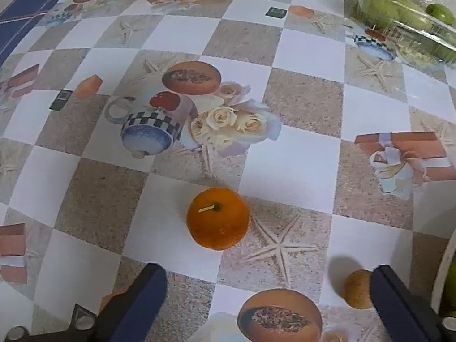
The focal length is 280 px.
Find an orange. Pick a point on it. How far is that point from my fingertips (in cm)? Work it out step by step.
Where the fingertips would meet: at (265, 260), depth ≈ 13.1 cm
Orange: at (218, 218), depth ≈ 14.8 cm
Forward = object depth − fingertip depth = 14.8 − 13.1 = 1.7 cm
Right of the fingertips ≈ -2.5 cm
Down from the fingertips ≈ -1.8 cm
Straight-line distance = √(forward² + right² + down²) = √(1.7² + (-2.5)² + (-1.8)²) = 3.5 cm
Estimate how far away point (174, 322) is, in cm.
14.9
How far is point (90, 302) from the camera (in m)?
0.15
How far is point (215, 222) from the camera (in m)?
0.15
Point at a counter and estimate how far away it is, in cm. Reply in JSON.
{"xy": [306, 88], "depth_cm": 22.2}
